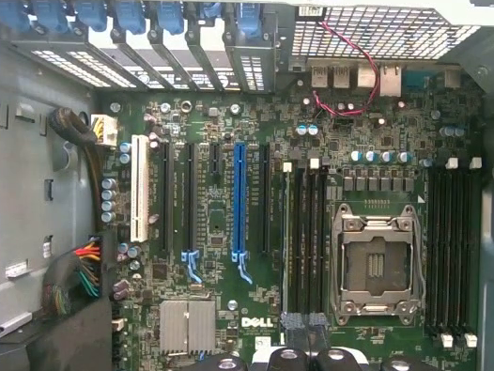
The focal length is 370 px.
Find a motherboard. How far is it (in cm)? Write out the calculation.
Position in the image: (260, 208)
Edge pixels: (114, 226), (479, 225)
Size in the image = √((479 − 114)² + (226 − 225)²) = 365 px
True size ≈ 31.5 cm
Depth = focal length × true size ÷ size in the image = 370 × 31.5 ÷ 365 = 31.9 cm
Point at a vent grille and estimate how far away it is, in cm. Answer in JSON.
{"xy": [392, 33], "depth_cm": 23.4}
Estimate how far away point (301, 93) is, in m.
0.316
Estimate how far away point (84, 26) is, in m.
0.201
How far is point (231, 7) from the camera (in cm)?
19.6
